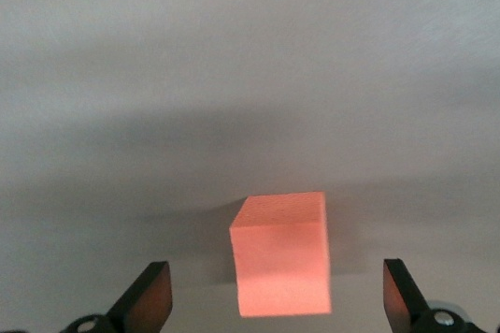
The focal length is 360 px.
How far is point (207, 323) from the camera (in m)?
0.300
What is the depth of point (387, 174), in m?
0.271
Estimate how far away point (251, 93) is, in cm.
26.8
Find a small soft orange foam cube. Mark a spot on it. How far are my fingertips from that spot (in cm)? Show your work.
Where the fingertips would meet: pixel (277, 265), depth ≈ 16.4 cm
Small soft orange foam cube: pixel (278, 235), depth ≈ 21.0 cm
Ahead = object depth − fingertip depth = 21.0 − 16.4 = 4.6 cm
Right of the fingertips ≈ -0.2 cm
Down from the fingertips ≈ -0.1 cm
Total distance = √(ahead² + right² + down²) = √(4.6² + (-0.2)² + (-0.1)²) = 4.6 cm
